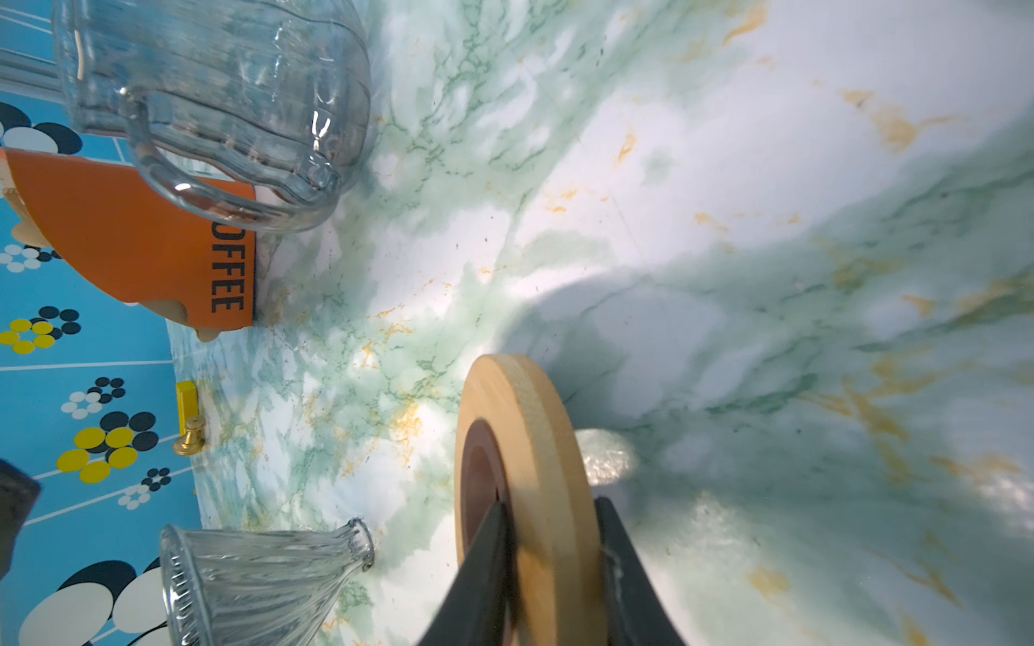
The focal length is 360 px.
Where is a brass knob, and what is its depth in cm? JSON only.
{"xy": [188, 445], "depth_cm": 46.2}
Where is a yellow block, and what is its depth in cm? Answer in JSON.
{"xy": [184, 388], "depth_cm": 47.2}
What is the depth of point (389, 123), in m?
0.18
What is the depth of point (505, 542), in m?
0.08
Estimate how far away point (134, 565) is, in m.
0.54
